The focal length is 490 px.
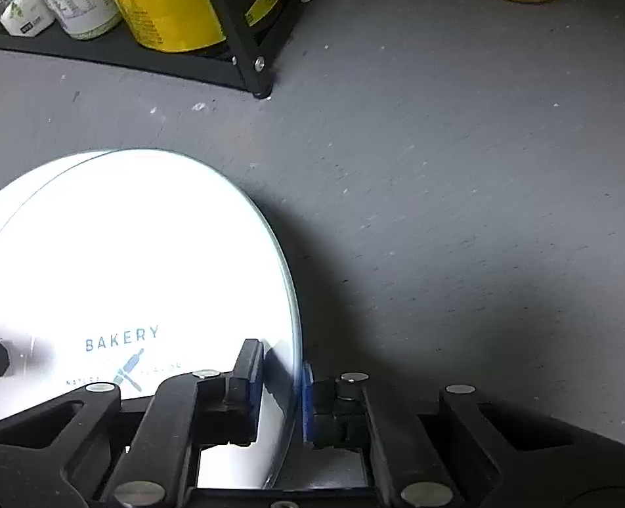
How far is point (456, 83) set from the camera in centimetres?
24.4

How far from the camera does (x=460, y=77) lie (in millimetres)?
244

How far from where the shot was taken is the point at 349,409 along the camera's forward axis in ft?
0.312

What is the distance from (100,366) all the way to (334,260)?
11.2cm

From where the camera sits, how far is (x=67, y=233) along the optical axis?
18.6 centimetres

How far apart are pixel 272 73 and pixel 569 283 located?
194 mm

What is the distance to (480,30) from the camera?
25.5cm

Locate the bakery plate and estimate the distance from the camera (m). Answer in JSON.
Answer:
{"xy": [126, 263], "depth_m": 0.185}

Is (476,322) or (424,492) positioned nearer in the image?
(424,492)

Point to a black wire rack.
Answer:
[206,66]

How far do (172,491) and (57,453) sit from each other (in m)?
0.020

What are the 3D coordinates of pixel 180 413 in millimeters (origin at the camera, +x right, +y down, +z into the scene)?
(-22, 28, 79)

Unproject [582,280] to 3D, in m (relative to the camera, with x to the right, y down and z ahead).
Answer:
(0.123, 0.013, 0.197)

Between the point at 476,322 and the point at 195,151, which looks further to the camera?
the point at 195,151

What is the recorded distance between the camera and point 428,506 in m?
0.055

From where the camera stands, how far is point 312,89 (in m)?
0.255

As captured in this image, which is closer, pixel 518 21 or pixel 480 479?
pixel 480 479

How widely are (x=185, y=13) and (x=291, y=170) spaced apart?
0.098 metres

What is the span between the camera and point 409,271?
0.212m
